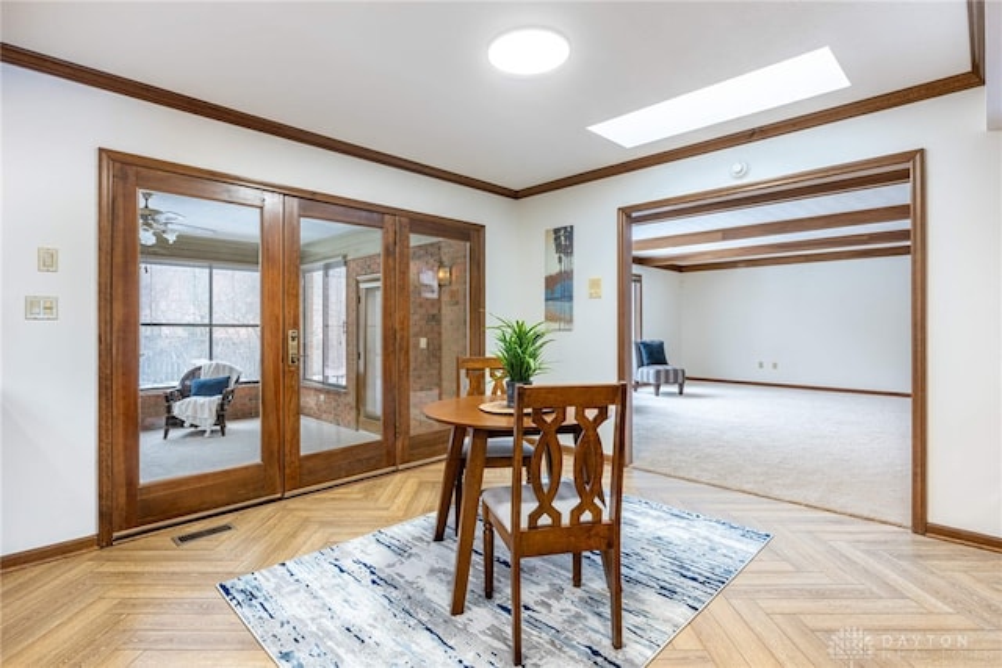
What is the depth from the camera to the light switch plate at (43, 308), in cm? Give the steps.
Edges: (24, 308), (58, 308)
True span parallel to the image plane ≈ 15.8 cm
Span in pixels = 58 - 24 = 34 px
Focal length ≈ 500 px
Depth = focal length × true span / span in pixels = 500 × 15.8 / 34 = 232.4 cm
